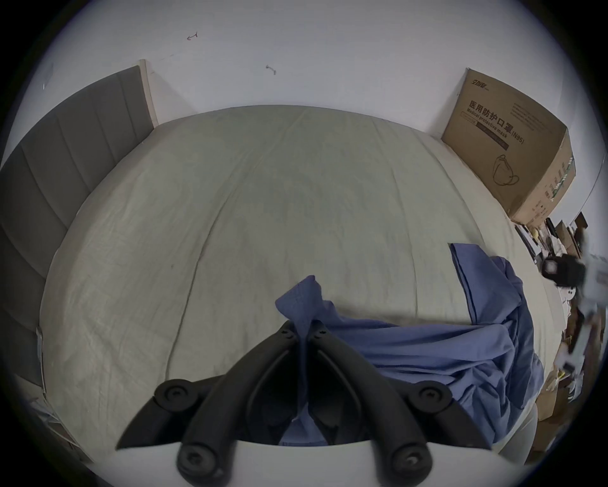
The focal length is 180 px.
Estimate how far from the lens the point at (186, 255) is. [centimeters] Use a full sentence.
The range from the camera to the point at (186, 255) is 19.8 cm.
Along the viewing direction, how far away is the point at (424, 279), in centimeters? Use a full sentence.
The point at (424, 279) appears at a camera distance of 20.7 cm.
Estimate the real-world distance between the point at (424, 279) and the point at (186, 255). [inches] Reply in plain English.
Straight-line distance, the point at (424, 279) to the point at (186, 255): 12.4 in.
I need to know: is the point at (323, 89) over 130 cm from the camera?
No.
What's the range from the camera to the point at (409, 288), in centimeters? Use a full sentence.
The point at (409, 288) lies at roughly 19.9 cm from the camera.
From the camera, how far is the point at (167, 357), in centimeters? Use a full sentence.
From the viewpoint of this photo, the point at (167, 357) is 12.8 cm away.
